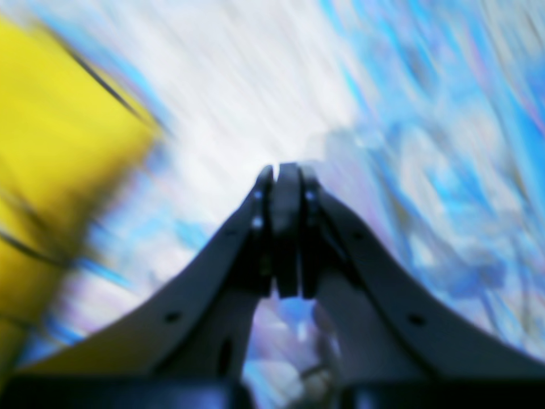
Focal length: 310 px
Find the depth of the spot at pixel [147, 163]. approximately 156 mm
What is the depth value of the spot at pixel [26, 383]? approximately 41 mm
Taking 64 mm as the threshold, is the spot at pixel [47, 87] beyond it from the camera? Return a boolean. true
How far back from the lens is the spot at pixel [147, 127]? approximately 156 mm
Say whether the spot at pixel [317, 76] is located less than 300 mm from the camera that shot this. Return a boolean. true
Please identify which of the spot at pixel [211, 264] and the spot at pixel [454, 77] is nearest the camera. the spot at pixel [211, 264]
